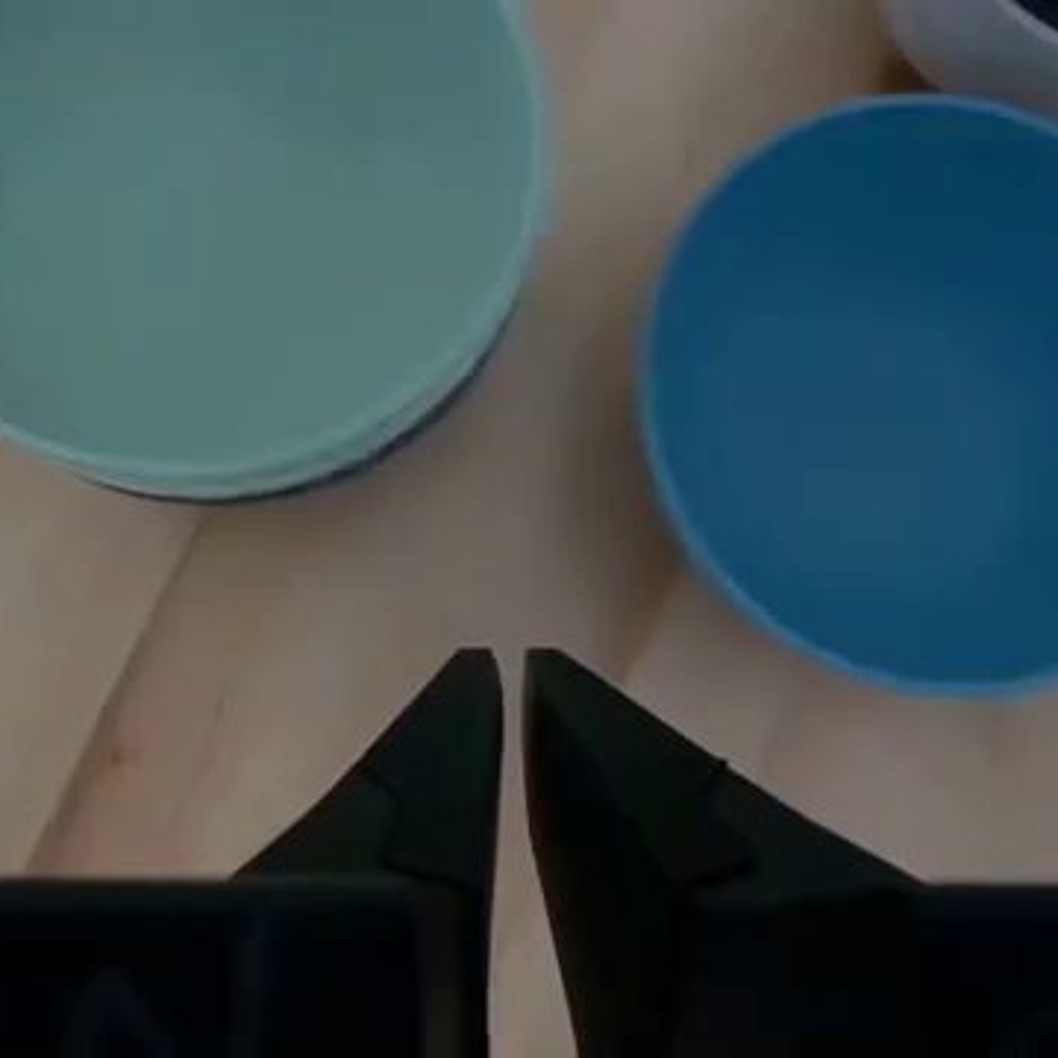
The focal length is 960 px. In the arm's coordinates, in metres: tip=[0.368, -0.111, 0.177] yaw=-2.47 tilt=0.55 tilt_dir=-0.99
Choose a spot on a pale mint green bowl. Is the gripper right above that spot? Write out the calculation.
Pale mint green bowl: pixel (174, 207)
Where the gripper would land: (436, 717)
Gap right in the picture ≈ -0.070 m
Gap up in the picture ≈ 0.126 m
Picture right, in the arm's axes = (cos(yaw), sin(yaw)) = (cos(-2.47), sin(-2.47)) = (-0.783, -0.622)
Picture up, in the arm's axes = (-sin(yaw), cos(yaw)) = (0.622, -0.783)
Move = gap right × picture right + gap up × picture up = -0.070 × (-0.783, -0.622) + 0.126 × (0.622, -0.783) = (0.133, -0.055) m
Target = tip + move = (0.368, -0.111) + (0.133, -0.055) = (0.501, -0.166) m
Distance to move = √(0.133² + (-0.055)²) = 0.144 m
Lined up (within 0.02 m)? 0.144 ≥ 0.02, so no
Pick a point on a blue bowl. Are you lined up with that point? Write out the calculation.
Blue bowl: pixel (944, 380)
Where the gripper would land: (436, 717)
Gap right in the picture ≈ 0.156 m
Gap up in the picture ≈ 0.101 m
Picture right, in the arm's axes = (cos(yaw), sin(yaw)) = (cos(-2.47), sin(-2.47)) = (-0.783, -0.622)
Picture up, in the arm's axes = (-sin(yaw), cos(yaw)) = (0.622, -0.783)
Move = gap right × picture right + gap up × picture up = 0.156 × (-0.783, -0.622) + 0.101 × (0.622, -0.783) = (-0.059, -0.176) m
Target = tip + move = (0.368, -0.111) + (-0.059, -0.176) = (0.309, -0.287) m
Distance to move = √((-0.059)² + (-0.176)²) = 0.186 m
Lined up (within 0.02 m)? 0.186 ≥ 0.02, so no
